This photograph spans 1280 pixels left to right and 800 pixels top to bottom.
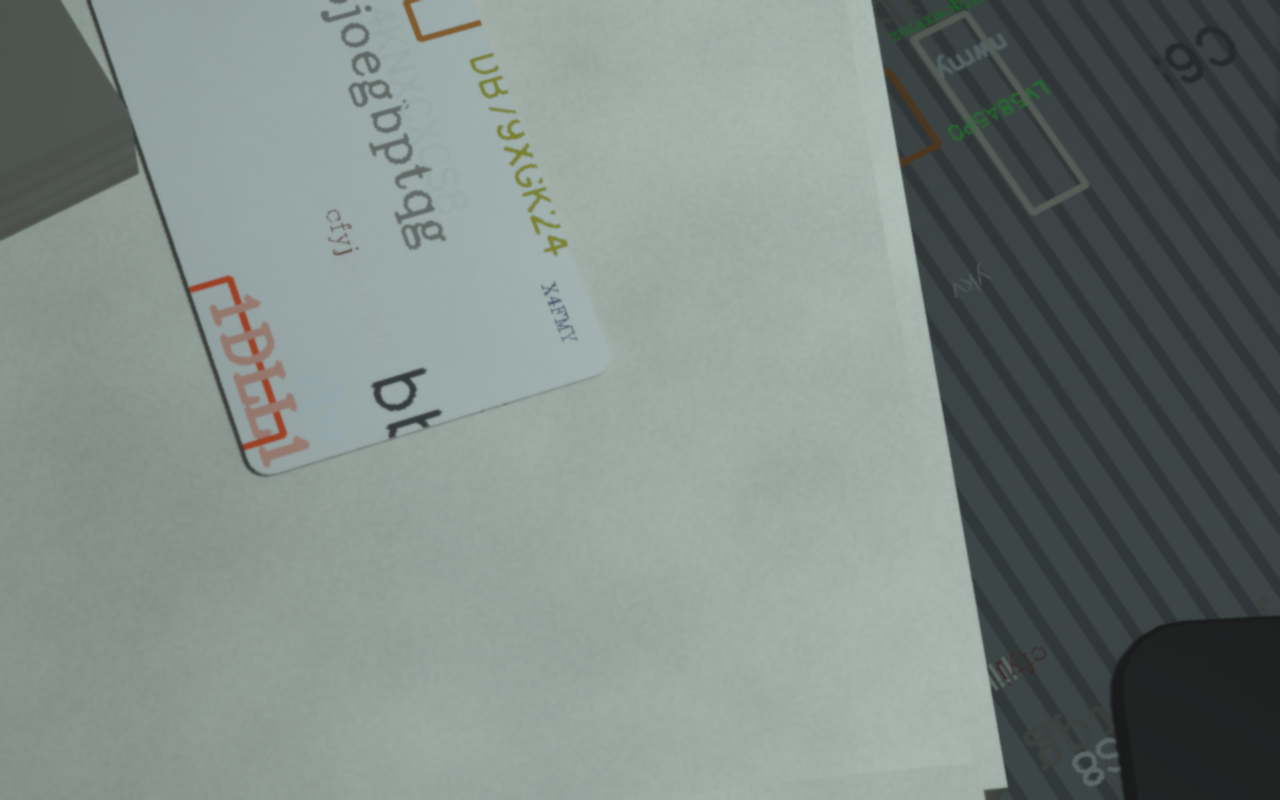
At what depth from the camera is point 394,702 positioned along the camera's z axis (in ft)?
1.394

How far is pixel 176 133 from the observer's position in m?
0.455

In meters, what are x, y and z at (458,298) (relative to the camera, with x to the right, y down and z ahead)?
(-0.026, -0.015, 0.448)

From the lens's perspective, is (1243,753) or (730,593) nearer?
(730,593)

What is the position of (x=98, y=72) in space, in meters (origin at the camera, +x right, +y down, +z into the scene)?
(-0.076, -0.046, 0.438)

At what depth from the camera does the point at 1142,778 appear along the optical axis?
0.988m

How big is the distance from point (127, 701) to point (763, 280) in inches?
4.33

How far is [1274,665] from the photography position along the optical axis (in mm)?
1007

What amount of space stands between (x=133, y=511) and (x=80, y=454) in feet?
0.038

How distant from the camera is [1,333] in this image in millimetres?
441

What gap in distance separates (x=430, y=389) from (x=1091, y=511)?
0.619 meters

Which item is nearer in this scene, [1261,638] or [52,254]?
[52,254]

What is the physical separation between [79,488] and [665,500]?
8.2 cm

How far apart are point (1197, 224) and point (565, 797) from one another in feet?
2.286

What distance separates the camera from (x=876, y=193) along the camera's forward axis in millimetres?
461

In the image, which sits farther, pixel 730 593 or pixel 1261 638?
pixel 1261 638

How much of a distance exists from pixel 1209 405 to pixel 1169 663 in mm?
98

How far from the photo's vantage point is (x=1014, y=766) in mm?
997

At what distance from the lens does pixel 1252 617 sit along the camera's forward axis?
1.014m

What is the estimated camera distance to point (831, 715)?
16.89 inches

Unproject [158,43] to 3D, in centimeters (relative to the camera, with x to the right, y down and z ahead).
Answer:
(-7.1, -5.3, 46.0)
